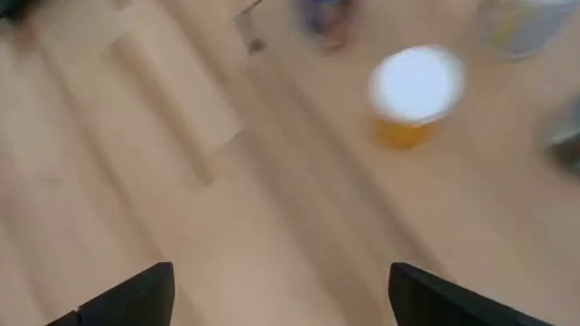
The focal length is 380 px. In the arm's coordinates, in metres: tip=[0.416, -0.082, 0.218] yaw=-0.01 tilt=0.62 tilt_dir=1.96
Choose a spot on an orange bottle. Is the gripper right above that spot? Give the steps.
Orange bottle: at (416, 94)
Spot straight below the gripper: (332, 287)
Error right in the picture ≈ 0.059 m
Error up in the picture ≈ 0.108 m
Picture right, in the arm's axes = (cos(yaw), sin(yaw)) = (cos(-0.01), sin(-0.01)) = (1.000, -0.010)
Picture up, in the arm's axes = (-sin(yaw), cos(yaw)) = (0.010, 1.000)
Move = error right * picture right + error up * picture up = 0.059 * (1.000, -0.010) + 0.108 * (0.010, 1.000) = (0.060, 0.107) m
Goal = tip + move = (0.416, -0.082) + (0.060, 0.107) = (0.476, 0.025) m
Distance to move = sqrt(0.060^2 + 0.107^2) = 0.123 m
Lined up (within 0.02 m)? 0.123 >= 0.02, so no
